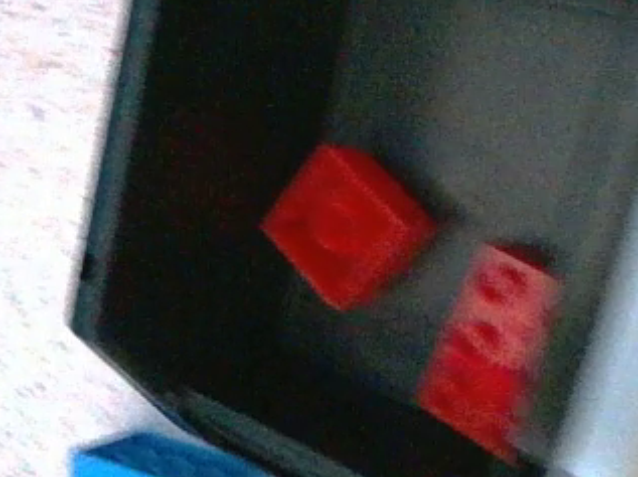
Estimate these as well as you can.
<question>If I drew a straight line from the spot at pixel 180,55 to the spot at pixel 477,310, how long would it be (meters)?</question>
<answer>About 0.094 meters.</answer>
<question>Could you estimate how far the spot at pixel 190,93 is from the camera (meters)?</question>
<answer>About 0.188 meters.</answer>
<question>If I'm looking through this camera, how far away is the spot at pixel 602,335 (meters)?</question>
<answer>About 0.122 meters.</answer>
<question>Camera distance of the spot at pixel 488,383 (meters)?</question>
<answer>About 0.192 meters.</answer>
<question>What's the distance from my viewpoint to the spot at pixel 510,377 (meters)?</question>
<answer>About 0.188 meters.</answer>
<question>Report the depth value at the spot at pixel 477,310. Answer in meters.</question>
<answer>About 0.194 meters.</answer>
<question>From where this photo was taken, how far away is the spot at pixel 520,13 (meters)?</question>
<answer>About 0.204 meters.</answer>
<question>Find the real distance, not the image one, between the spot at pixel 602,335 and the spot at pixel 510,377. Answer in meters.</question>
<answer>About 0.069 meters.</answer>
